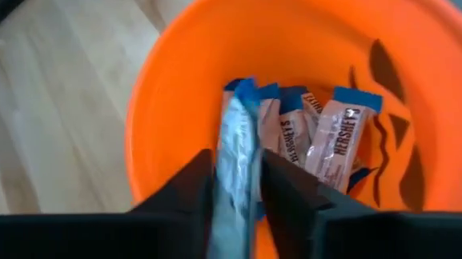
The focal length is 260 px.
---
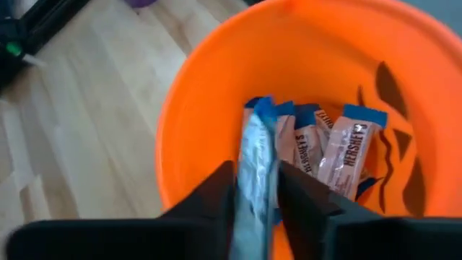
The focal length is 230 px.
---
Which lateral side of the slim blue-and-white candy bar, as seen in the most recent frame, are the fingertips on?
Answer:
Left.
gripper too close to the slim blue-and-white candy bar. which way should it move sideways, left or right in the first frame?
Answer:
Left.
